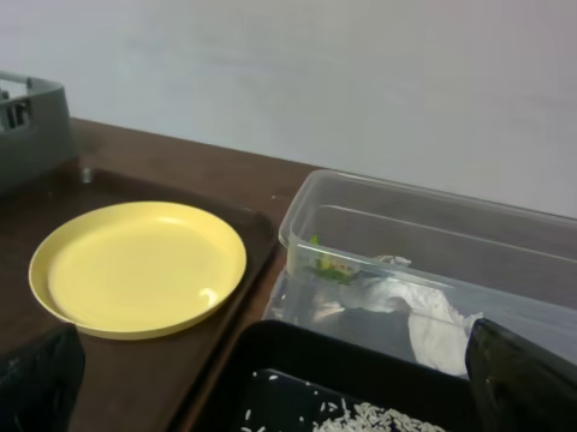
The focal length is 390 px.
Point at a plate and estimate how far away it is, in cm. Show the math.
Location: (138, 268)
Opposite edges: (30, 270), (243, 270)
Apparent size = 243 − 30 = 213 px
Actual size ≈ 18.1 cm
Depth = focal length × actual size / apparent size = 390 × 18.1 / 213 = 33.1 cm
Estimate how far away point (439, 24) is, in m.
0.485
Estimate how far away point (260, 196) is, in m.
0.517
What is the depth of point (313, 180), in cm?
33.1
